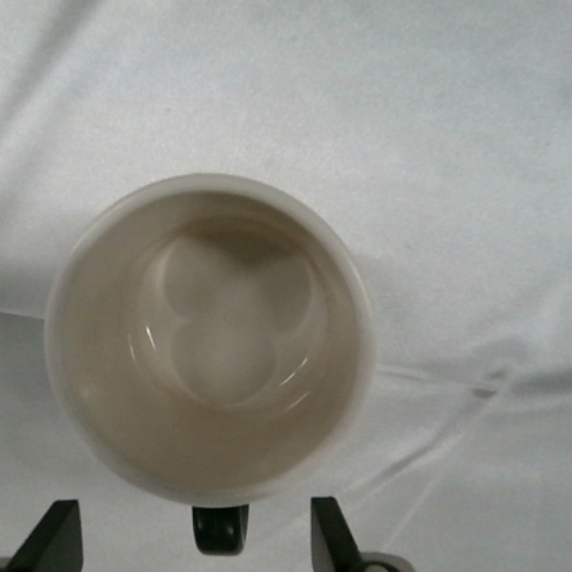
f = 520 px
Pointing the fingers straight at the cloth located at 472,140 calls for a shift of 11.4cm right and 13.1cm up.
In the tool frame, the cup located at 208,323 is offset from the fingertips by 0.2cm right, 5.4cm up and 5.9cm forward.
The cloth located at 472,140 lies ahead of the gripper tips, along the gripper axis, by 7.0cm.
